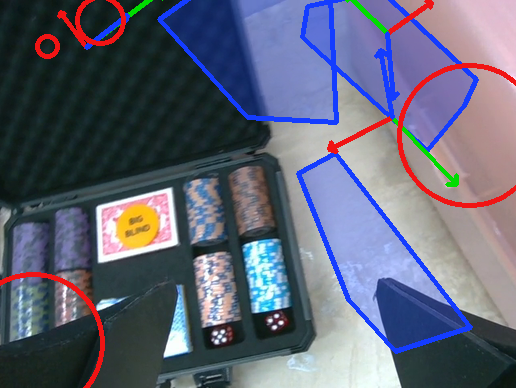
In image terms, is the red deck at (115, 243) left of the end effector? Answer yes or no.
yes
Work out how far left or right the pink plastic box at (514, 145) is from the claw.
0.158 m to the right
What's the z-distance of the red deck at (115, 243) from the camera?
0.378 m
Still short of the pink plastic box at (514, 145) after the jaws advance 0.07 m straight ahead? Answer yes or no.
yes
